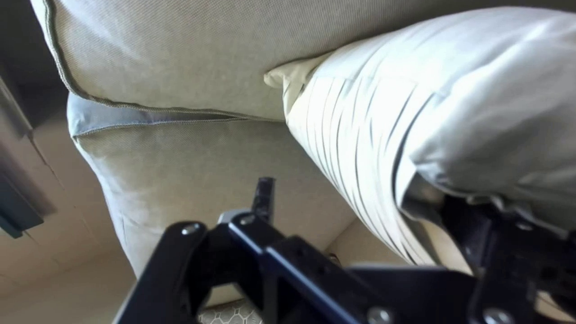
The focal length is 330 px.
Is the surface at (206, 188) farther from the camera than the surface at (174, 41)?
yep

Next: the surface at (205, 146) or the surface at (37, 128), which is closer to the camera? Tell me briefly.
The surface at (205, 146).

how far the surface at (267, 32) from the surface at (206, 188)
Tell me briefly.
approx 0.262 m

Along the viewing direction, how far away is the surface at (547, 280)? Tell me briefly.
0.111 m or so.

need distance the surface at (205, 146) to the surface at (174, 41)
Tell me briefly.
Roughly 0.178 m in a straight line.

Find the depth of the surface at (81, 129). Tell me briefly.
Somewhere near 0.362 m.

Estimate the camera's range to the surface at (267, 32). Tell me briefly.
Depth: 0.232 m.

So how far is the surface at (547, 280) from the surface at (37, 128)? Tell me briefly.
~0.874 m

